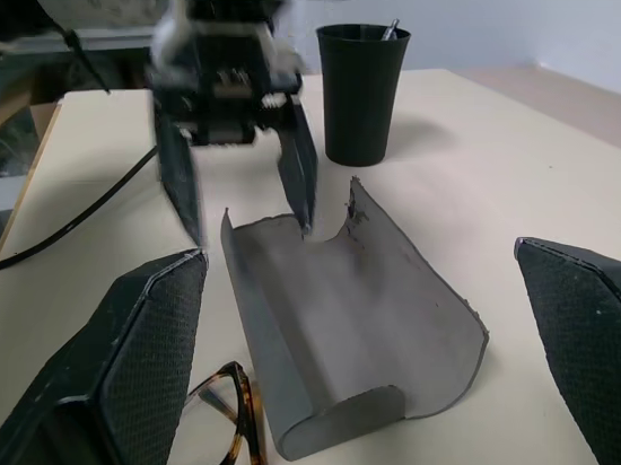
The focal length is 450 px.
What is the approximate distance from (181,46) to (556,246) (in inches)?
7.06

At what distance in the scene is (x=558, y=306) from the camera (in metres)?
0.084

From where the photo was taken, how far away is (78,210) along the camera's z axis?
338 millimetres

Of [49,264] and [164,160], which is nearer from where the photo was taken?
[164,160]

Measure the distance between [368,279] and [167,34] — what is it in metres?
0.164

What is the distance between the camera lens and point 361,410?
177 millimetres

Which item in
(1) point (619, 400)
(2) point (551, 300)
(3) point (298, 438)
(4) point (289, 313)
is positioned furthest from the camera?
(4) point (289, 313)

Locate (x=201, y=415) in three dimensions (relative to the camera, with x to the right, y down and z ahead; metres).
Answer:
(-0.048, 0.081, 0.195)

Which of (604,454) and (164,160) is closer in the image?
(604,454)

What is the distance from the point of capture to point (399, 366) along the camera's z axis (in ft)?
0.692

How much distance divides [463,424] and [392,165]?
0.888ft

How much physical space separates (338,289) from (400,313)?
0.039 meters

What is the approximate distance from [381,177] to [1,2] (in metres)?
0.292

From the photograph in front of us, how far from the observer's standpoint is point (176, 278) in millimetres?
85

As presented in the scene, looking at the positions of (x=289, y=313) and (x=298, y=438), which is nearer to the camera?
(x=298, y=438)

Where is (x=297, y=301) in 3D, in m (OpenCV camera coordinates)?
(-0.007, 0.039, 0.249)

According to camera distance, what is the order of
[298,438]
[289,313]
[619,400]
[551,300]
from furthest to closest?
1. [289,313]
2. [298,438]
3. [551,300]
4. [619,400]

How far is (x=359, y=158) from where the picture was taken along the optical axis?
1.350ft

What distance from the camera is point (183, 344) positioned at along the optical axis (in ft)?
0.281

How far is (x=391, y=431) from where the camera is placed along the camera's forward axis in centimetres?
18.9

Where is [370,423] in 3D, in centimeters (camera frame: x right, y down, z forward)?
(2.5, 8.0, 18.3)

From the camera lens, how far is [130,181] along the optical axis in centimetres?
37.1

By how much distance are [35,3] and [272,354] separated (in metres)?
0.245
